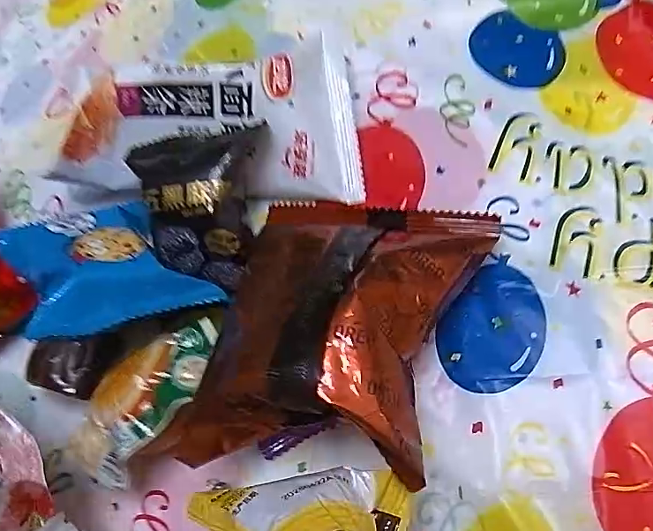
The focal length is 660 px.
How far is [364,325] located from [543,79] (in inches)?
5.58

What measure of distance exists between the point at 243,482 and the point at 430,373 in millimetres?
76

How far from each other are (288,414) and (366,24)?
19.1 cm

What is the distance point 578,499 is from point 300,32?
0.763ft

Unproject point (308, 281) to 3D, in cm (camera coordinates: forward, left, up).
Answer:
(19.9, 0.5, -0.5)

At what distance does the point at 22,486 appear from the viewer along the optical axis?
0.191 meters

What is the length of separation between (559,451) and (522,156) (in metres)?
0.111

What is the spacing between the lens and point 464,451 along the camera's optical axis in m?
0.206

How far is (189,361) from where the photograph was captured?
8.48 inches

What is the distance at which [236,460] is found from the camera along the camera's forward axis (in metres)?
0.226

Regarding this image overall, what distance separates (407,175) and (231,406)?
0.383 feet

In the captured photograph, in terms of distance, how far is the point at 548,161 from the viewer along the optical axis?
23.9 centimetres

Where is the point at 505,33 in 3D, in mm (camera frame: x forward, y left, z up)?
(268, -77, 103)

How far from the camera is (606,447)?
0.194 metres

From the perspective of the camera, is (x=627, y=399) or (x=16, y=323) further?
(x=16, y=323)

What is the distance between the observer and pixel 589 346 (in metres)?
0.209

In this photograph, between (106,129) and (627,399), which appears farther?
(106,129)

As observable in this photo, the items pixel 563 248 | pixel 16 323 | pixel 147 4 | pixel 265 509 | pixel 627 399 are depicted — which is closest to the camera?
pixel 265 509

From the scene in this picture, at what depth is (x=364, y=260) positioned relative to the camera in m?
0.199

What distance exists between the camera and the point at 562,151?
23.8 cm

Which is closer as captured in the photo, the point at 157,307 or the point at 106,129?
the point at 157,307

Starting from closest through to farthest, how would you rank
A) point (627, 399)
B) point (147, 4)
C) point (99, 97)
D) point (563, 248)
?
point (627, 399)
point (563, 248)
point (99, 97)
point (147, 4)

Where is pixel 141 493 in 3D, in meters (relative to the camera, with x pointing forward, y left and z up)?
(0.231, 0.070, -0.084)
